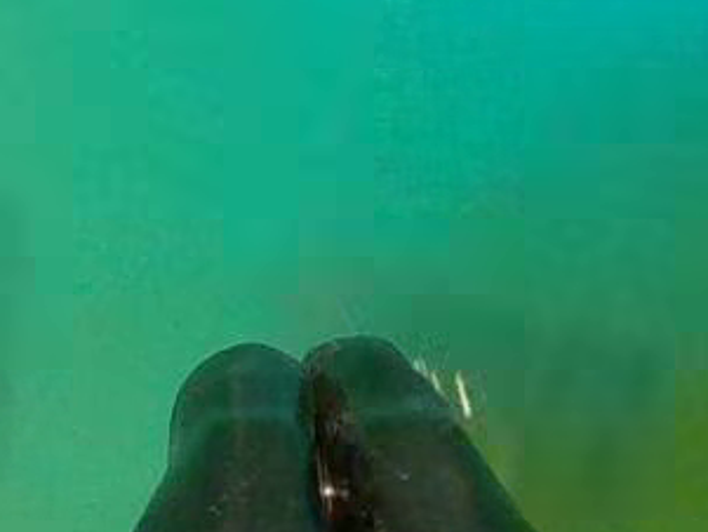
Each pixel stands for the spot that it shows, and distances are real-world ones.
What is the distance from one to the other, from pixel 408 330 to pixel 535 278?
1.7 cm

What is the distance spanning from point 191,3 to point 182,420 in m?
0.06

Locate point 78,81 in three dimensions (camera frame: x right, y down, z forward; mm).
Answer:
(-40, -27, 135)

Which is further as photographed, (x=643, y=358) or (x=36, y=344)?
(x=36, y=344)

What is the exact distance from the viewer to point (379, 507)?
0.07 metres

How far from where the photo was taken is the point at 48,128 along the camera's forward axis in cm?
13.8

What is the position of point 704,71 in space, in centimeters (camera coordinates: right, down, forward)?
(3.6, -2.0, 10.6)

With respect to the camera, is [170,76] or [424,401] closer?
[424,401]

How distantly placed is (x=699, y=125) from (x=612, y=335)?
2.4 centimetres

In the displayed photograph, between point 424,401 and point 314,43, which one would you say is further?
point 314,43

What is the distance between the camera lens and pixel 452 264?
116 millimetres

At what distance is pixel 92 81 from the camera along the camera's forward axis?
13.4cm

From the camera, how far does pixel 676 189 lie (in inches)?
4.22

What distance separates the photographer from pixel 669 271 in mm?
108

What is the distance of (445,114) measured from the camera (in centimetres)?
11.6

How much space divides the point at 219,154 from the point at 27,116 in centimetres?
3.4

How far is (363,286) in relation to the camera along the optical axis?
12.1cm

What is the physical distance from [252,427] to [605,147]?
0.06 metres

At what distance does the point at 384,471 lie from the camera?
0.07m

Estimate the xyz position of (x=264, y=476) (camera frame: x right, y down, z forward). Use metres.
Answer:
(-0.007, 0.016, 0.069)

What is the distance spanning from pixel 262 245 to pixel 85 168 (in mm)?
31
